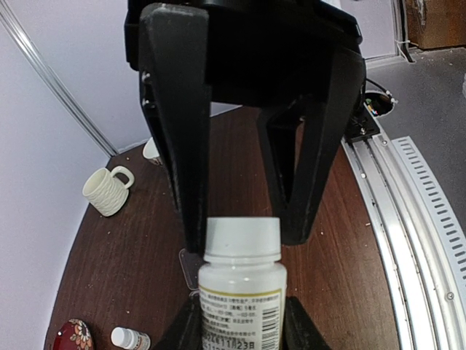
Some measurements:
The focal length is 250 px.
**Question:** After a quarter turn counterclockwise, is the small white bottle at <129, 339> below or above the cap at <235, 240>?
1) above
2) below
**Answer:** 2

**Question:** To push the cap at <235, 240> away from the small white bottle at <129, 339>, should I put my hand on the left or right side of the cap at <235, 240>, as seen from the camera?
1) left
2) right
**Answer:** 1

